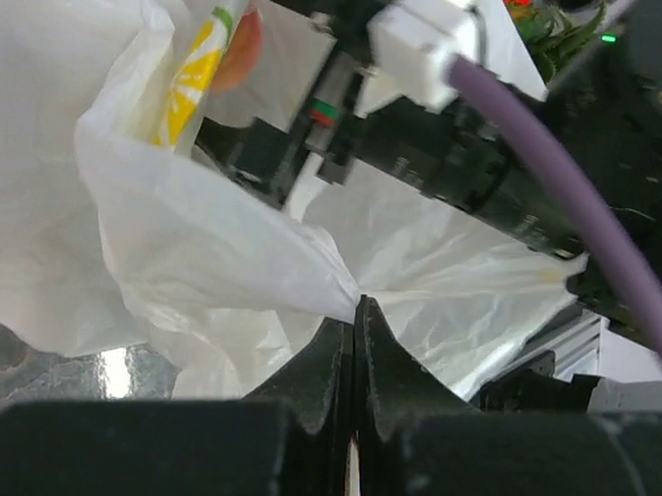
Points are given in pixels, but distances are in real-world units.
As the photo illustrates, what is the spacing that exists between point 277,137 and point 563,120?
92mm

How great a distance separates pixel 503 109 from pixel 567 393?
61.2cm

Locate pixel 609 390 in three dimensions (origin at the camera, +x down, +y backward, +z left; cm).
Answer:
(16.7, -58.8, -32.5)

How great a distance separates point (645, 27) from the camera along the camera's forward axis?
134 mm

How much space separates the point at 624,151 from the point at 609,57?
0.089ft

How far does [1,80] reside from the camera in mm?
219

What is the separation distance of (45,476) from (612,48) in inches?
6.16

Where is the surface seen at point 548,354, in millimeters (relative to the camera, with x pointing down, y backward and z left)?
(161, -764, -327)

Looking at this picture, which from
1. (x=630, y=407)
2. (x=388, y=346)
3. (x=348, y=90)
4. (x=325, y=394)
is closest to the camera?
(x=325, y=394)

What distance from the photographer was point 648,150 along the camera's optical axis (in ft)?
0.459

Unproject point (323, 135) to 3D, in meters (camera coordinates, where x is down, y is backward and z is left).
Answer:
(-0.039, -0.181, 0.003)

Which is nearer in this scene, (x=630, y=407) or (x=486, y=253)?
(x=486, y=253)

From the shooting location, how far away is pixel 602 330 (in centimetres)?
92.3

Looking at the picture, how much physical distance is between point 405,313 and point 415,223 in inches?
2.25

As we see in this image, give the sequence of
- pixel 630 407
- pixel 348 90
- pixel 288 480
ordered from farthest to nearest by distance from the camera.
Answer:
pixel 630 407, pixel 348 90, pixel 288 480

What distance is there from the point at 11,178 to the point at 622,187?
0.784ft

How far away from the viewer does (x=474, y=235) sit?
1.010ft

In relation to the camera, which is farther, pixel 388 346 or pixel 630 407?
pixel 630 407

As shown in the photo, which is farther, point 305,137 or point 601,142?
point 305,137

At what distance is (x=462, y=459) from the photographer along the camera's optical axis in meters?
0.032

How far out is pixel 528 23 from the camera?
41.6 centimetres

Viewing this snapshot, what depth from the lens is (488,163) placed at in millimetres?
197

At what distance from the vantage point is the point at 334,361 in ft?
0.321
